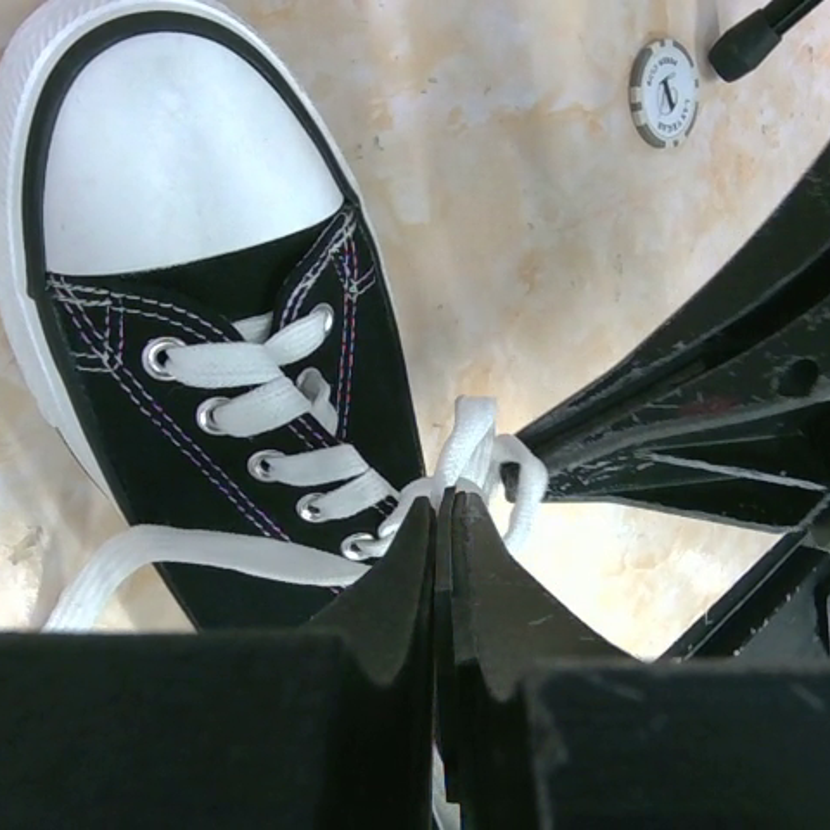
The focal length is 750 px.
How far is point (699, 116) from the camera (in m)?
0.311
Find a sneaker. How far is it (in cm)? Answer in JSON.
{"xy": [191, 284], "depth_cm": 15.4}
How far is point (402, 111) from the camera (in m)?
0.223
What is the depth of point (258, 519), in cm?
17.8
